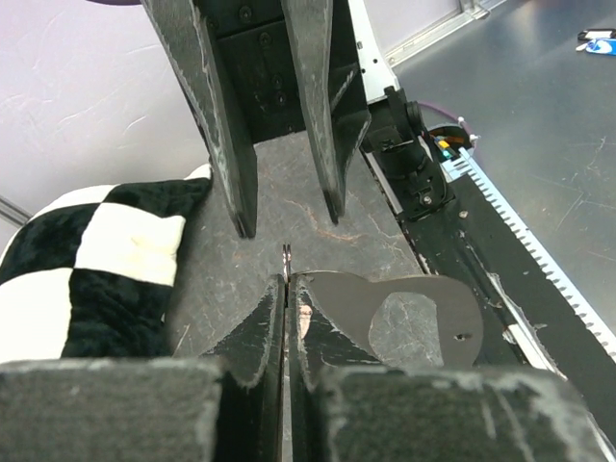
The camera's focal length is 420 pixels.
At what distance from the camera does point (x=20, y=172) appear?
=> 834 mm or so.
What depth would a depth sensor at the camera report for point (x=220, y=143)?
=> It's 138 mm away.
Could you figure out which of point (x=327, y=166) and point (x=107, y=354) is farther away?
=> Probably point (x=107, y=354).
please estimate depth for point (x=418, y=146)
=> About 589 mm.
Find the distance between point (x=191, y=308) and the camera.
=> Somewhere near 685 mm.
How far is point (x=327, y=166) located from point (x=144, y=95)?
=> It's about 762 mm.
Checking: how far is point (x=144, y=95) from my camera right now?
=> The depth is 782 mm.
